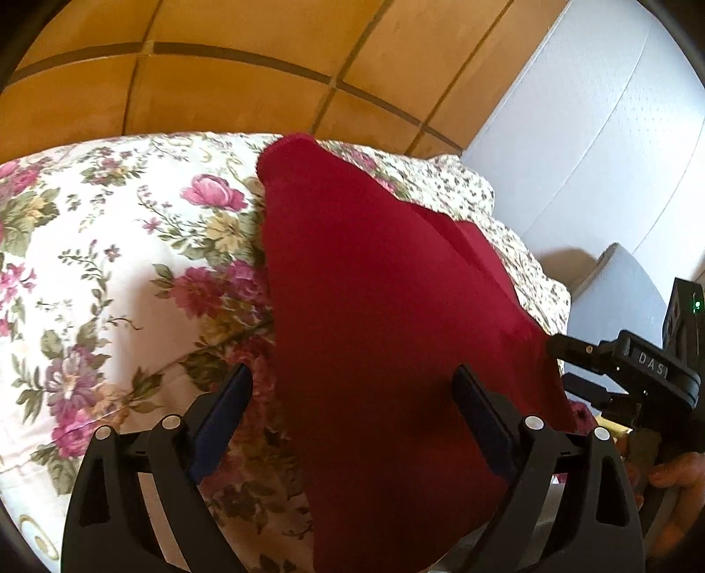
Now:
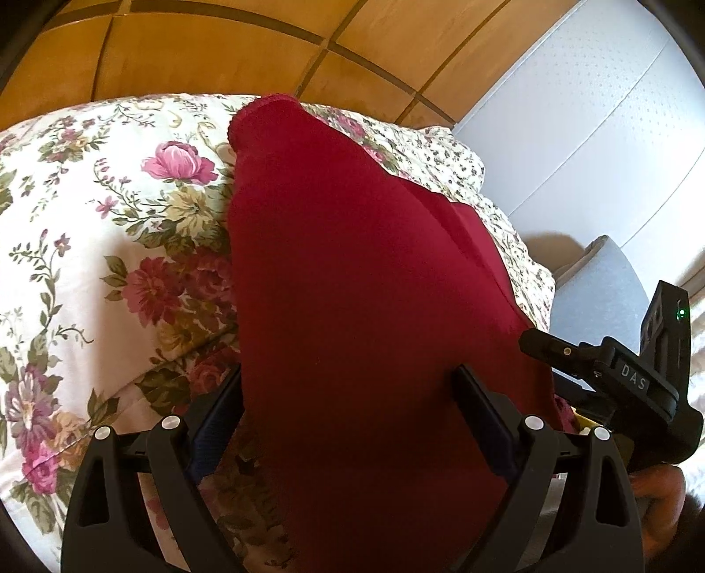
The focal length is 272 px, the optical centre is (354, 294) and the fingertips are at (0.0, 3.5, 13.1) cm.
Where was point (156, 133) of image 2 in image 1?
[190, 167]
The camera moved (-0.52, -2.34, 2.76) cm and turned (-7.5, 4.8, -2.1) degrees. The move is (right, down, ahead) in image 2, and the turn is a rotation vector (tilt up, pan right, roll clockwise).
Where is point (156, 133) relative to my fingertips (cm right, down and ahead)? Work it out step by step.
In image 1: (190, 167)
Lens distortion: too large to triangulate
Depth: about 17.1 cm
Right of the camera: about -18.7 cm
Down from the camera: about -15.2 cm
Offset = (right, down, depth) - fingertips = (-18.7, -15.2, 17.1) - (0.0, 3.5, 13.1) = (-18.7, -18.7, 4.0) cm
If I closed now, would that point be between the fingertips? no
